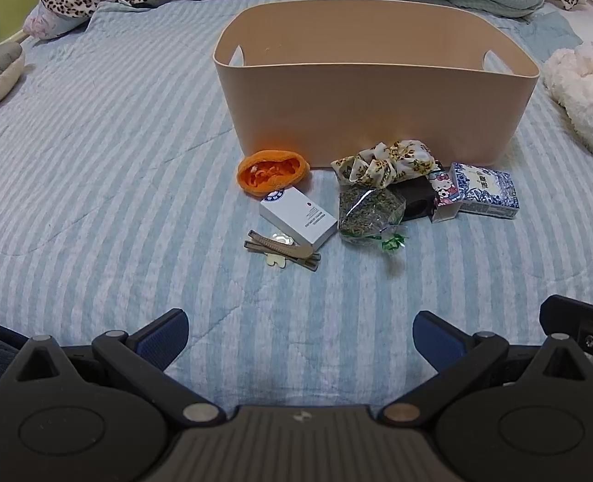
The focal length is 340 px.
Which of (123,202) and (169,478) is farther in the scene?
(123,202)

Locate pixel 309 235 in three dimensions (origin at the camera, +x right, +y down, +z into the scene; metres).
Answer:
(0.010, -0.004, 0.259)

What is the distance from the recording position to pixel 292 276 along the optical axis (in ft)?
0.842

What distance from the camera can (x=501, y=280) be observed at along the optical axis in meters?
0.244

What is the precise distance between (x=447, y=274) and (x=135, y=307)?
0.249 m

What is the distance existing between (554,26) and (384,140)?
2.420ft

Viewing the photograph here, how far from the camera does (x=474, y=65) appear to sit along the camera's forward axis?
0.341 metres

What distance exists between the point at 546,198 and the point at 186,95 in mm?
446

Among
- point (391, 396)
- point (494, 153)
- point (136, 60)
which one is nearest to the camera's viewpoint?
point (391, 396)

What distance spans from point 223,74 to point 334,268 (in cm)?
17.4

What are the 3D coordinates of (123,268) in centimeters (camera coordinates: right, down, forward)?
(-14.8, 2.5, 26.5)

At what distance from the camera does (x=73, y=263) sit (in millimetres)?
268

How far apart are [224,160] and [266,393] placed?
22.2cm

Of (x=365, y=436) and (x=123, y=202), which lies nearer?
(x=365, y=436)

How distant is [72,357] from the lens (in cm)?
7.8

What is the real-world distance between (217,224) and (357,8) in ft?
0.999

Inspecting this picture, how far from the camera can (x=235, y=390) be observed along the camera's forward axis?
0.216m

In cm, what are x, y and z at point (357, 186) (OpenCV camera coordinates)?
(4.8, -4.3, 26.7)

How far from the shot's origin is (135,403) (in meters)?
0.059

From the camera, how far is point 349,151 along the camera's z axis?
0.950 feet

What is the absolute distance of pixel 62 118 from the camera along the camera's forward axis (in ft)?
1.327

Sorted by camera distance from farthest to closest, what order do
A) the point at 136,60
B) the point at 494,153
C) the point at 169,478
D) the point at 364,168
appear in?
the point at 136,60
the point at 494,153
the point at 364,168
the point at 169,478

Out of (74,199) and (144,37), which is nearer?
(74,199)
